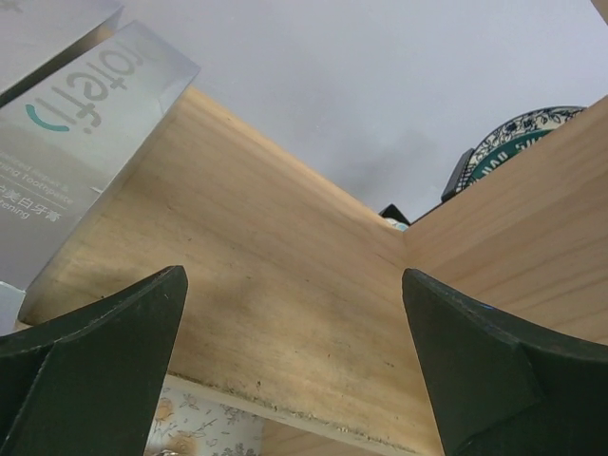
Input: What forward advance puts the fingertips level with the silver carton located at (x=74, y=132)? Use cm.
Output: 3.7
Input: Q: lateral offset of the silver carton located at (x=74, y=132) from the end effector's fingertips. Use cm. Use signs: + is right.
Output: -8.4
